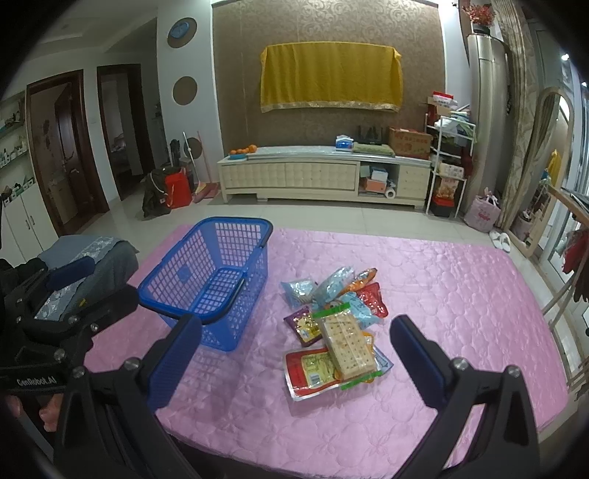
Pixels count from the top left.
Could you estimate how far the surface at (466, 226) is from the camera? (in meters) About 1.46 m
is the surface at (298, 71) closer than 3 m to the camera Yes
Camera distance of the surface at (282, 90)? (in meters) About 1.49 m
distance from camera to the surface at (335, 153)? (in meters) About 1.55 m
